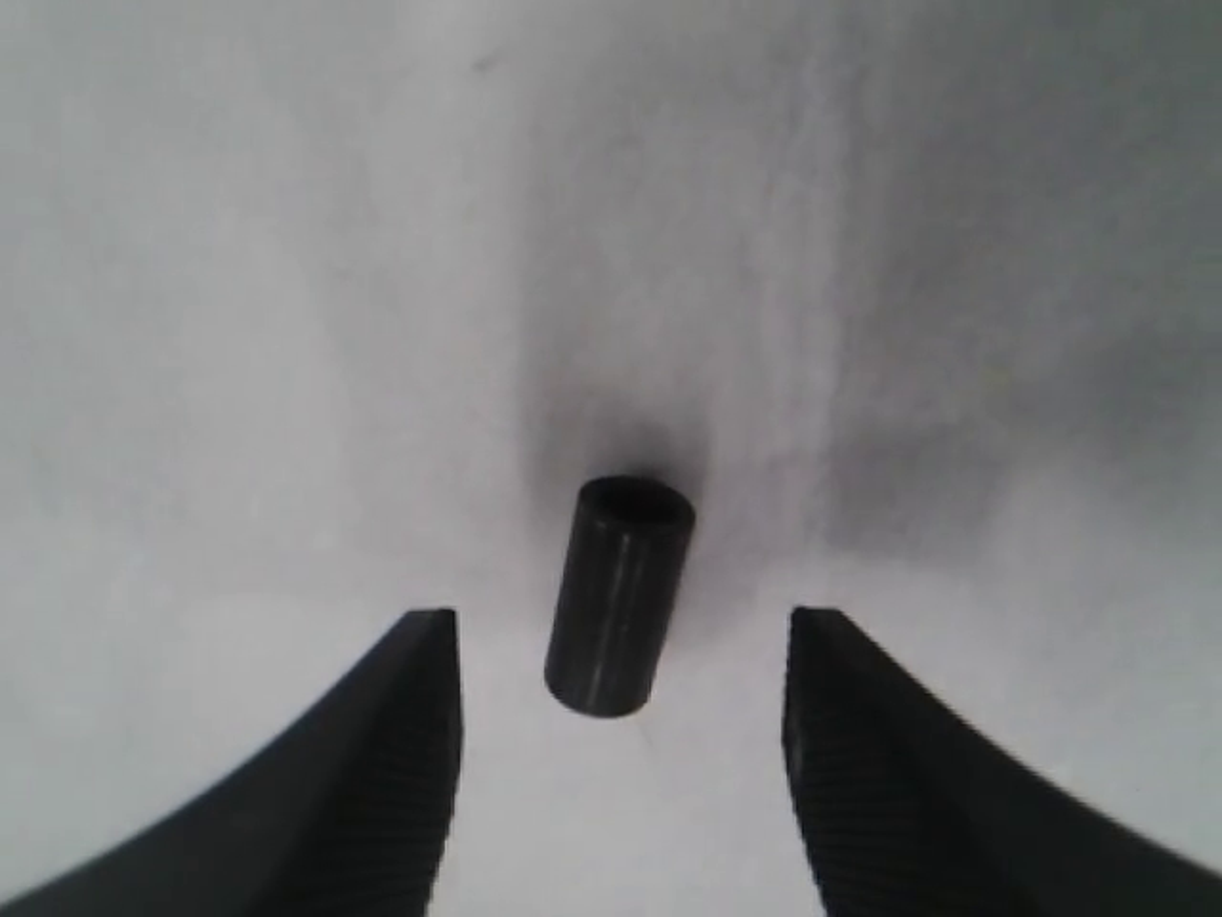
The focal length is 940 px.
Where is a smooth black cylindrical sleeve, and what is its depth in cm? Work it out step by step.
Location: (615, 595)
Edges: (590, 714), (643, 476)
Apparent span = √((643 - 590)² + (714 - 476)²) = 244 px
Real span ≈ 3.7 cm
Depth = focal length · real span / apparent span = 940 · 3.7 / 244 = 14.3 cm
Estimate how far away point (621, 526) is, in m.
0.135
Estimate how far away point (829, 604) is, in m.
0.158
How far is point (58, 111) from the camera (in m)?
0.143
